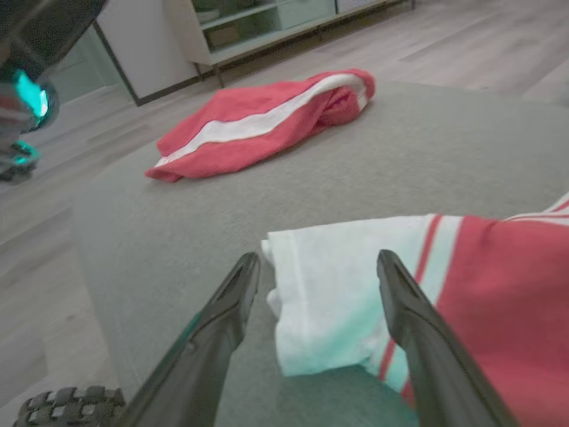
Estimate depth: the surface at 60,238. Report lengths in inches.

Estimated at 43.4 inches.

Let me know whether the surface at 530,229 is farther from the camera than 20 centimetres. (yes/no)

no

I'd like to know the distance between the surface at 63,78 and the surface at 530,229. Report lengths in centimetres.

Best guess: 315.0 centimetres.

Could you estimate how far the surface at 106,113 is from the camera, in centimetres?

I'd say 213.0 centimetres.

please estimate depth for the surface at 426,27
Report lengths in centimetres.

Looks like 201.4 centimetres.

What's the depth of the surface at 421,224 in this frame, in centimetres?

It's about 14.0 centimetres away.

